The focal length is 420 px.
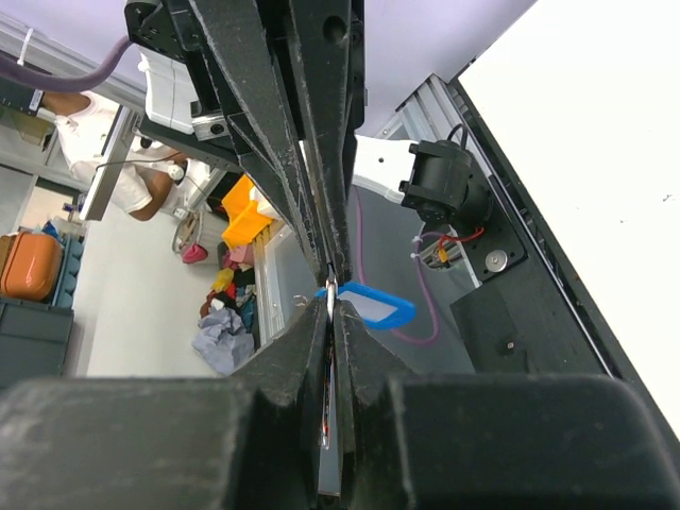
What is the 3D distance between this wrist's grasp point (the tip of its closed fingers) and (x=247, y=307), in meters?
2.516

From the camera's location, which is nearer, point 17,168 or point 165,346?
point 165,346

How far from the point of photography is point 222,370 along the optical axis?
2.463 meters

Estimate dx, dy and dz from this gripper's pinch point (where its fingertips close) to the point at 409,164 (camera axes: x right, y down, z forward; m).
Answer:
(0.086, -0.122, 0.333)

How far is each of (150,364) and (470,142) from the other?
219.9 centimetres

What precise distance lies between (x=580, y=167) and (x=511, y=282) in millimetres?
157

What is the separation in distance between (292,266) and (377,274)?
260mm

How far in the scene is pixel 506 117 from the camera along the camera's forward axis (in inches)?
23.29

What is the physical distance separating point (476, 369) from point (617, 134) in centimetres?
31.8

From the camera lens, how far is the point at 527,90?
57.5 cm

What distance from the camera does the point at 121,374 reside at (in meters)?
2.155

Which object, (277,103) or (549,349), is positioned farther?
(549,349)

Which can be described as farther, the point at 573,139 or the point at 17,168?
the point at 17,168

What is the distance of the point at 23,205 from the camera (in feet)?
8.756

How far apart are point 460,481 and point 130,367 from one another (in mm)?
2510

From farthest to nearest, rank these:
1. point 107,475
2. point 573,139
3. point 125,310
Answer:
point 125,310
point 573,139
point 107,475

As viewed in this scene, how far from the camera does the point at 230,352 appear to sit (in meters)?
2.406

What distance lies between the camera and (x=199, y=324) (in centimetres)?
250.2

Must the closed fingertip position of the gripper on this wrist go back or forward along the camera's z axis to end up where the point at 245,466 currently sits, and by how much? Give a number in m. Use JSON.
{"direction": "back", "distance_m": 0.111}

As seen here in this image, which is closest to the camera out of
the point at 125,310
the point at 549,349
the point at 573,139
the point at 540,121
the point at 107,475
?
the point at 107,475

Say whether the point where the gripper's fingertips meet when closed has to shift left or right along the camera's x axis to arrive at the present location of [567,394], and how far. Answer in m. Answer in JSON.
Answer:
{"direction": "right", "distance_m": 0.021}

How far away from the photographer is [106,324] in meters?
2.253

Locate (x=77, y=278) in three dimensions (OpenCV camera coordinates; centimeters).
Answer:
(-145.3, 14.1, 231.1)

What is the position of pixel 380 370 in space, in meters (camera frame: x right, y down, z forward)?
(0.008, 0.023, 0.082)

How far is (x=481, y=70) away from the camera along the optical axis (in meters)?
0.651

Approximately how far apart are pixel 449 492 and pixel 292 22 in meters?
0.134

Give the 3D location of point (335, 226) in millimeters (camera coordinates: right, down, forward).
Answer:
(-1, -9, 141)
